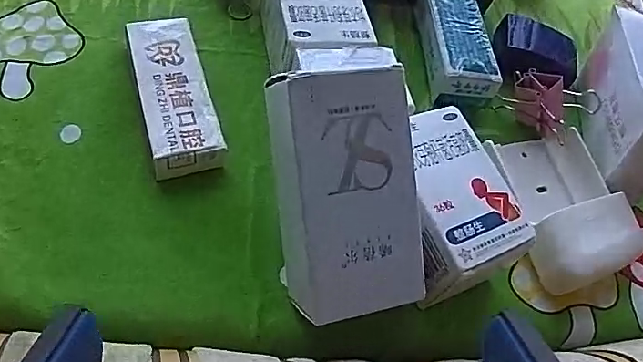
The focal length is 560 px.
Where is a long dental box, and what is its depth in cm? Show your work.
Position in the image: (178, 98)
Edge pixels: (139, 103), (208, 88)
Size in the image = √((208 - 139)² + (103 - 88)²) = 71 px
Real size ≈ 3.0 cm
Depth = focal length · real size / size in the image = 560 · 3.0 / 71 = 23.7 cm
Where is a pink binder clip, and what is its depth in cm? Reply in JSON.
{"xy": [542, 98], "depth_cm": 26.4}
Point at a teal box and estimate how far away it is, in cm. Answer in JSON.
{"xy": [460, 39], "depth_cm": 27.3}
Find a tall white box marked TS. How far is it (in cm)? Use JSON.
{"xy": [355, 185], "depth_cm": 18.2}
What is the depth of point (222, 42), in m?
0.28
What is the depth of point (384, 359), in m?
0.20
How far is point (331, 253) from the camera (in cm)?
18.1
